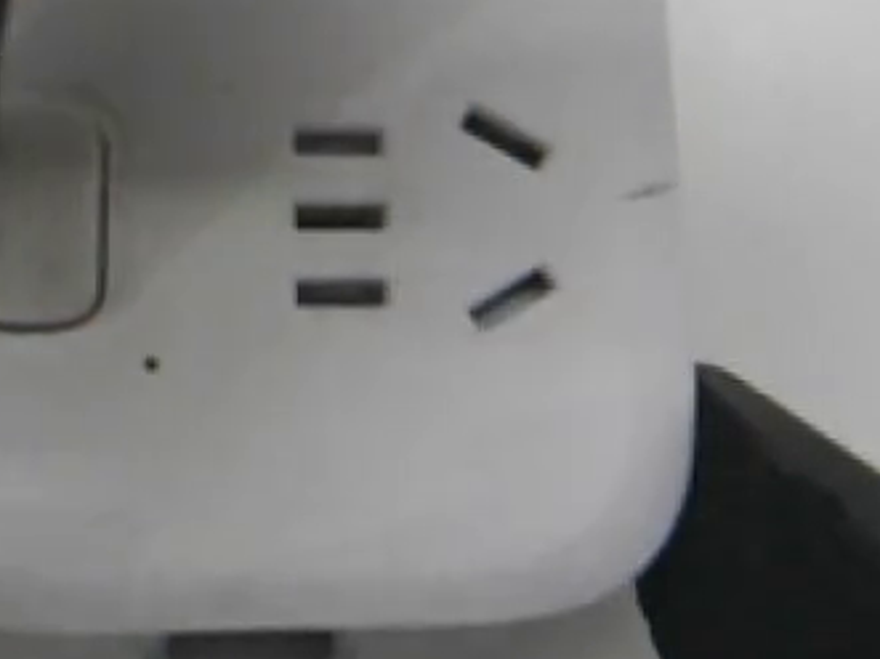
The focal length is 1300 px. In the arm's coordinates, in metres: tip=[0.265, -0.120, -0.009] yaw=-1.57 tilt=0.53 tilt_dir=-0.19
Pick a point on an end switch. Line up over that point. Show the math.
End switch: at (57, 229)
Spot straight below the gripper: (268, 515)
Gap right in the picture ≈ -0.019 m
Gap up in the picture ≈ 0.024 m
Picture right, in the arm's axes = (cos(yaw), sin(yaw)) = (cos(-1.57), sin(-1.57)) = (0.001, -1.000)
Picture up, in the arm's axes = (-sin(yaw), cos(yaw)) = (1.000, 0.001)
Move = gap right × picture right + gap up × picture up = -0.019 × (0.001, -1.000) + 0.024 × (1.000, 0.001) = (0.024, 0.019) m
Target = tip + move = (0.265, -0.120) + (0.024, 0.019) = (0.289, -0.101) m
Length of the move = √(0.024² + 0.019²) = 0.031 m
Lined up already (within 0.02 m)? 0.031 ≥ 0.02, so no
